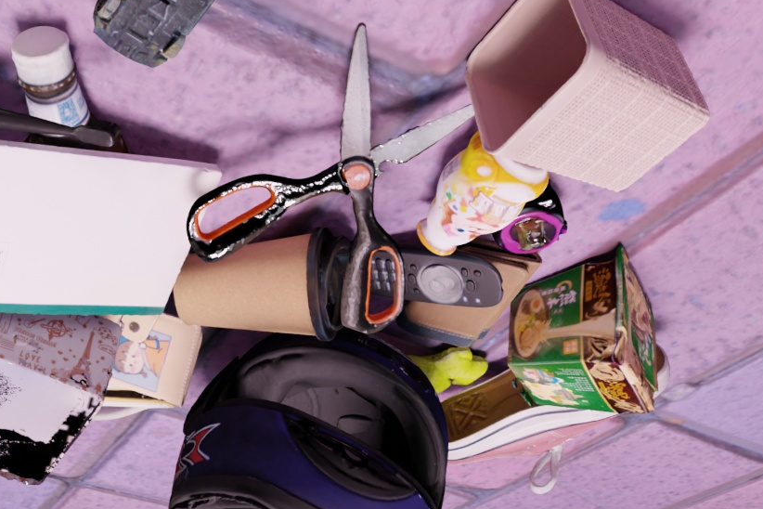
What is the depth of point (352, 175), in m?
0.585
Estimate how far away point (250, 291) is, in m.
0.657
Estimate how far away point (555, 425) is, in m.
0.796
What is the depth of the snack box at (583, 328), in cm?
75.1
